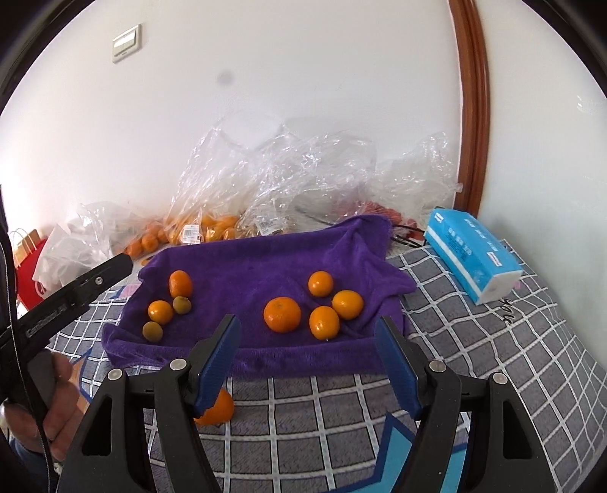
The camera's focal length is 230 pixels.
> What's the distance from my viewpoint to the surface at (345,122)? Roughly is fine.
I'd say 42 centimeters.
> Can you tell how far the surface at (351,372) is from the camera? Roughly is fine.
Roughly 20 centimeters from the viewpoint.
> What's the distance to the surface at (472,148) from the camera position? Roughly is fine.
The depth is 41 centimeters.
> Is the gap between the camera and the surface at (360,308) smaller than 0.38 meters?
Yes.
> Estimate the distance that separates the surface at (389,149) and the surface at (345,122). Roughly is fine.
Straight line: 11 centimeters.
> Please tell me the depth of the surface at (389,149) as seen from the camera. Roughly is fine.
45 centimeters or so.
